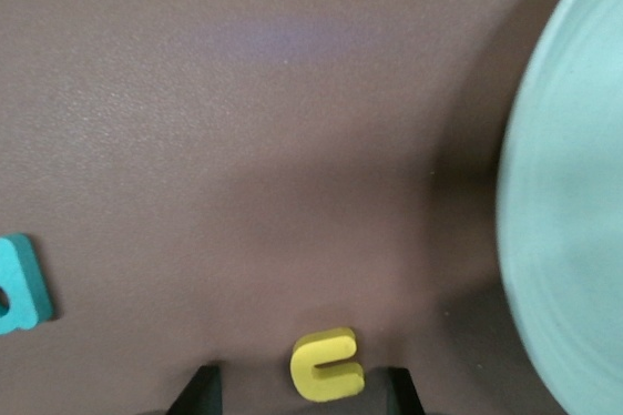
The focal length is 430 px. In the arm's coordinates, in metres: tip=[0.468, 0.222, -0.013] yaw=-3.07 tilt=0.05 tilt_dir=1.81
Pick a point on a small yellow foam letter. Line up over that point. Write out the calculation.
Small yellow foam letter: pixel (328, 383)
Going straight down, the gripper lands at: (307, 388)
Offset right in the picture ≈ 0.009 m
Offset up in the picture ≈ 0.008 m
Picture right, in the arm's axes = (cos(yaw), sin(yaw)) = (cos(-3.07), sin(-3.07)) = (-0.997, -0.072)
Picture up, in the arm's axes = (-sin(yaw), cos(yaw)) = (0.072, -0.997)
Move = offset right × picture right + offset up × picture up = 0.009 × (-0.997, -0.072) + 0.008 × (0.072, -0.997) = (-0.008, -0.009) m
Target = tip + move = (0.468, 0.222) + (-0.008, -0.009) = (0.460, 0.213) m
Distance to move = √((-0.008)² + (-0.009)²) = 0.012 m
Already lined up (within 0.02 m)? 0.012 < 0.02, so yes
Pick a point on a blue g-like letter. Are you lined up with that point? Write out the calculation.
Blue g-like letter: pixel (13, 272)
Going straight down, the gripper lands at: (307, 388)
Offset right in the picture ≈ -0.093 m
Offset up in the picture ≈ 0.052 m
Picture right, in the arm's axes = (cos(yaw), sin(yaw)) = (cos(-3.07), sin(-3.07)) = (-0.997, -0.072)
Picture up, in the arm's axes = (-sin(yaw), cos(yaw)) = (0.072, -0.997)
Move = offset right × picture right + offset up × picture up = -0.093 × (-0.997, -0.072) + 0.052 × (0.072, -0.997) = (0.096, -0.045) m
Target = tip + move = (0.468, 0.222) + (0.096, -0.045) = (0.564, 0.177) m
Distance to move = √(0.096² + (-0.045)²) = 0.106 m
Lined up (within 0.02 m)? 0.106 ≥ 0.02, so no
